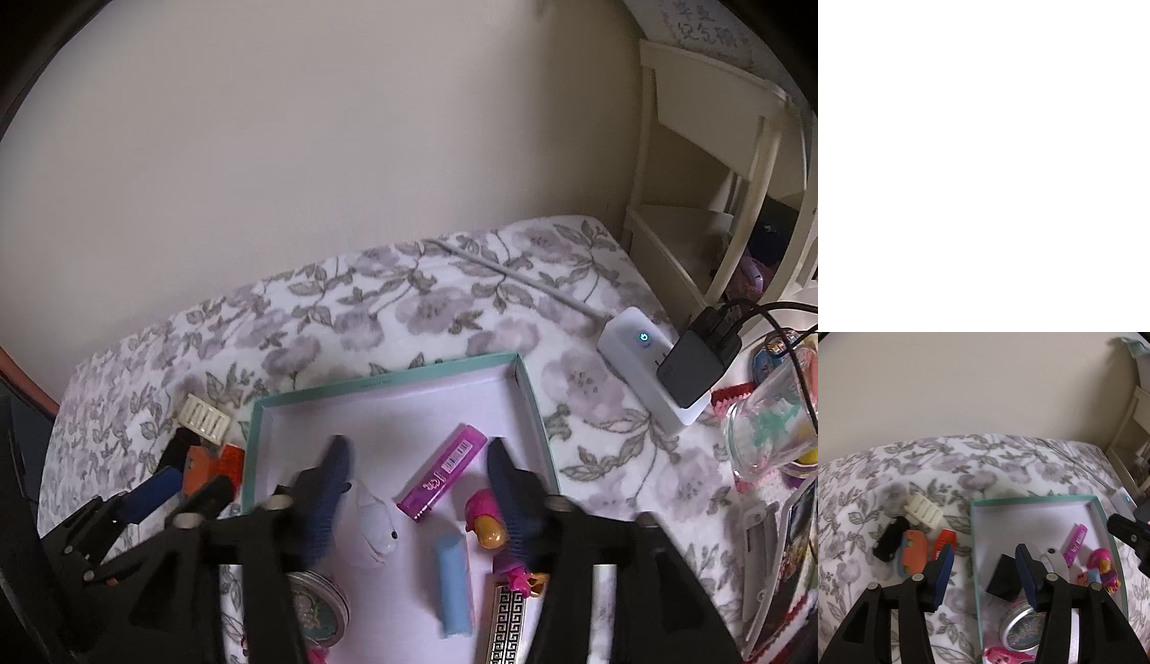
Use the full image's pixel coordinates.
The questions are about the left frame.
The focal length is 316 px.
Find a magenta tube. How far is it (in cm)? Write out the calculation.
Location: (443, 473)
Edges: (430, 463), (454, 483)
Span in pixels = sqrt((454 - 430)^2 + (483 - 463)^2) = 31 px
Actual span ≈ 2.2 cm
Depth = focal length * actual span / span in pixels = 316 * 2.2 / 31 = 22.4 cm
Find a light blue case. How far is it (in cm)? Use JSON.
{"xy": [452, 582], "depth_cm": 16.3}
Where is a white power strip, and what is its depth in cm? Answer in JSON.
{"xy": [644, 369], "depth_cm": 20.4}
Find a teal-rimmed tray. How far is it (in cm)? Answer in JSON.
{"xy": [389, 381], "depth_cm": 25.2}
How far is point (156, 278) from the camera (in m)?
0.393
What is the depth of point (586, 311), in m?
0.273
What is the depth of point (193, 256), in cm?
37.8
